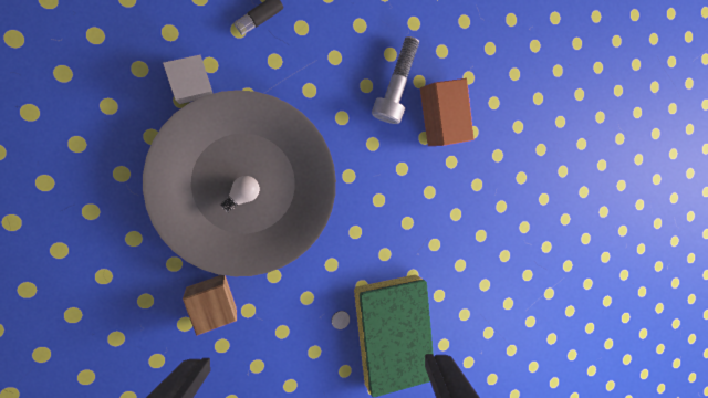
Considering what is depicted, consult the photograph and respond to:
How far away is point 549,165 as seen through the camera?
50.2 centimetres

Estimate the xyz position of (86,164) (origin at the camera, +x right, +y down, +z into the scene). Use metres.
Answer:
(-0.233, -0.030, 0.366)

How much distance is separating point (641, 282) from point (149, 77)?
63.5 cm

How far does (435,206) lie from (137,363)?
1.097ft

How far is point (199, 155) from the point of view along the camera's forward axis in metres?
0.39

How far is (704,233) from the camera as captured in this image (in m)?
0.59

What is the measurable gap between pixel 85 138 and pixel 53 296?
141 mm

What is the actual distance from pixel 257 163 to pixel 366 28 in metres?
0.17

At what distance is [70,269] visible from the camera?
0.37m

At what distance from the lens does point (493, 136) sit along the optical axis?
0.48 m

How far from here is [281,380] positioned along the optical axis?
43.4 cm

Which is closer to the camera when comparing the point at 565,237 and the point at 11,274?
the point at 11,274

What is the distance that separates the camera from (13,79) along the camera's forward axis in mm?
345

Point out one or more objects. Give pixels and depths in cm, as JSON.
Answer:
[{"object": "coin", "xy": [340, 320], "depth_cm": 44.3}, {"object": "plate", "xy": [226, 154], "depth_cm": 39.4}, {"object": "bulb", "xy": [241, 192], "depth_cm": 37.8}, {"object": "plug", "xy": [258, 16], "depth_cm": 38.2}, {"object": "block", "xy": [209, 304], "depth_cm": 37.1}, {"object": "sponge", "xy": [394, 333], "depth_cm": 43.7}]

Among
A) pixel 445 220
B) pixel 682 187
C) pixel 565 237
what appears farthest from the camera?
pixel 682 187

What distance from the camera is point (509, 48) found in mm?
472

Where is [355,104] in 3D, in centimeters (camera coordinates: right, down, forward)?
(0.2, -9.6, 42.8)
